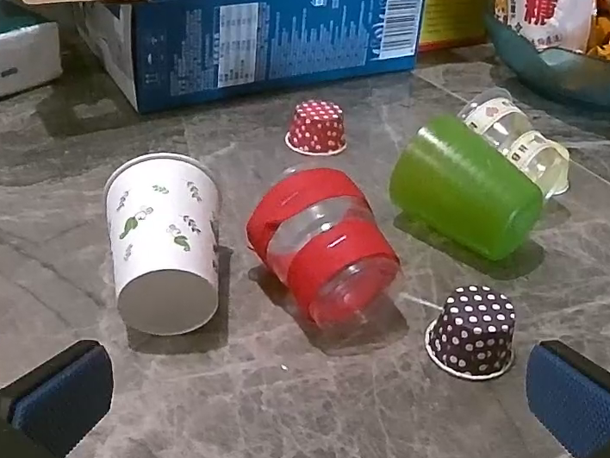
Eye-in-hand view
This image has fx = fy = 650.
To check whether a tray fits between them, you run a ruler from the white paper cup @ [162, 197] toward the green cup @ [449, 177]. Which way in the picture does it point, right or left?
right
Splitting the image with a vertical line between the green cup @ [449, 177] and the white paper cup @ [162, 197], is the white paper cup @ [162, 197] in the right or left part?
left
